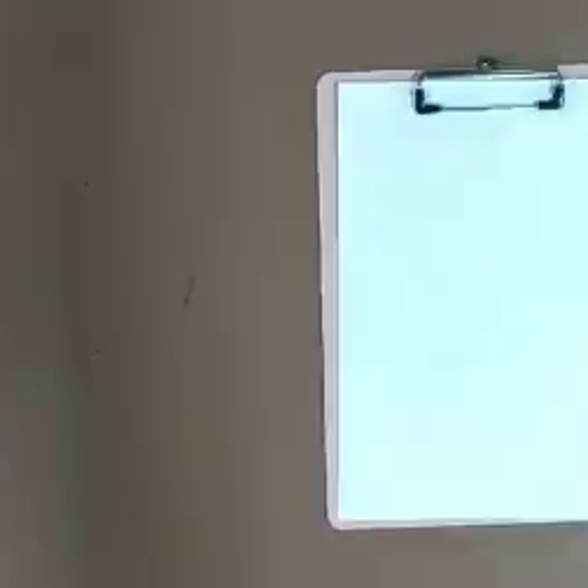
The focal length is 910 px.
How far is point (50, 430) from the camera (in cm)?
62.5
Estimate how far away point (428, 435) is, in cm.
62.2
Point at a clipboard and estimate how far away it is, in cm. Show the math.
Position in the image: (486, 190)
Edges: (488, 59), (495, 523)
Span in pixels = sqrt((495 - 488)^2 + (523 - 59)^2) = 464 px
Actual span ≈ 31.4 cm
Depth = focal length * actual span / span in pixels = 910 * 31.4 / 464 = 61.6 cm
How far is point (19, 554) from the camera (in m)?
0.638
